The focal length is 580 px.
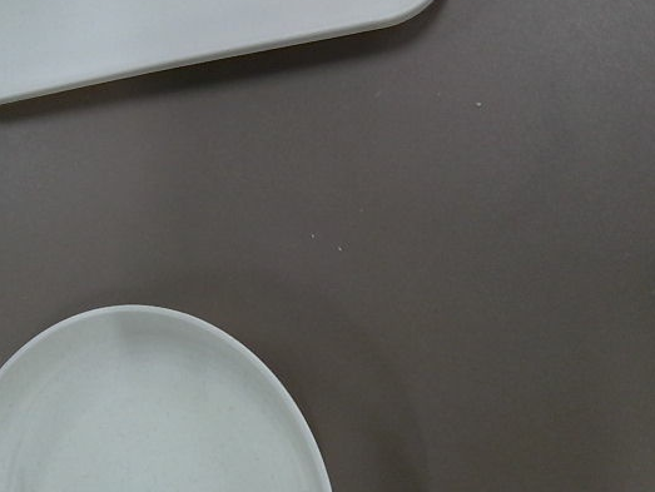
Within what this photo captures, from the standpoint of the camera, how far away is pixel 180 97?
0.305 metres

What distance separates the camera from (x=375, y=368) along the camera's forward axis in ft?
0.838

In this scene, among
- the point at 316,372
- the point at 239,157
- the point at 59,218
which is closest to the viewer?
the point at 316,372

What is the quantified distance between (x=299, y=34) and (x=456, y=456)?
204 millimetres

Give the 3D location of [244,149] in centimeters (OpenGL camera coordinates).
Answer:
(-4.1, 4.8, -29.0)

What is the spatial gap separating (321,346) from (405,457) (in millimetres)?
60

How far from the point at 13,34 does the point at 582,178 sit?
326 mm

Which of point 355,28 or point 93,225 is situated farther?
point 93,225

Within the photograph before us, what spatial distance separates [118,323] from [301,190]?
0.350 ft

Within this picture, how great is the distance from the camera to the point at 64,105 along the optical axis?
326 millimetres

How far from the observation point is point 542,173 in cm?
25.0

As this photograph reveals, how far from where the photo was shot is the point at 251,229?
11.10 inches

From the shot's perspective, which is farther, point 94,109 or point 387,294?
point 94,109

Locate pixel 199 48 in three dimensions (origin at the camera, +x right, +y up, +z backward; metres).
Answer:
(-0.066, 0.103, -0.301)

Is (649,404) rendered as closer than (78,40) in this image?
Yes

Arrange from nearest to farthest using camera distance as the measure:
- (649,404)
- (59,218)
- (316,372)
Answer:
(649,404) → (316,372) → (59,218)

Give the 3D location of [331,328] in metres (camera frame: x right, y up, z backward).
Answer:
(0.002, -0.038, -0.263)

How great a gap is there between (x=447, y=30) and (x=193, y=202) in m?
0.147

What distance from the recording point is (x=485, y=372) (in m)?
0.243

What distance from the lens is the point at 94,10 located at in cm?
32.8

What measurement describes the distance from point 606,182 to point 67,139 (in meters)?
0.274

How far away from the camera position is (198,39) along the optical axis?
30.4 centimetres

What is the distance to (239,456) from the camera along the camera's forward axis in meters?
0.259
